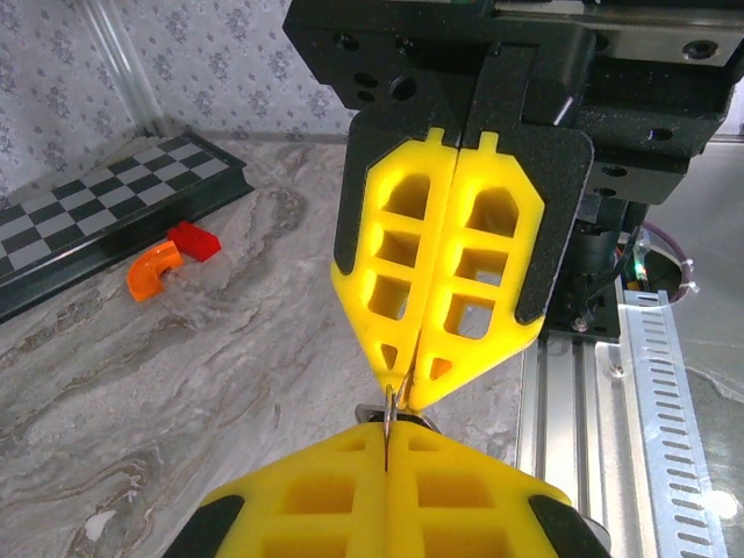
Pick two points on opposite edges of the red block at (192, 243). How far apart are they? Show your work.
Physical span ≈ 3.4 cm
Edges: (187, 254), (199, 229)
Span in the image = √((199 − 187)² + (254 − 229)²) = 28 px
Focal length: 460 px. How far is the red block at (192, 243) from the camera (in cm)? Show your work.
Depth = focal length × physical span / span in the image = 460 × 3.4 / 28 = 55.9 cm
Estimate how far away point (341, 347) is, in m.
0.432
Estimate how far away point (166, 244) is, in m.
0.550
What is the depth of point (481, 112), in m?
0.094
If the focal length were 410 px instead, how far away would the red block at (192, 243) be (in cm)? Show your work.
Depth = focal length × physical span / span in the image = 410 × 3.4 / 28 = 49.8 cm
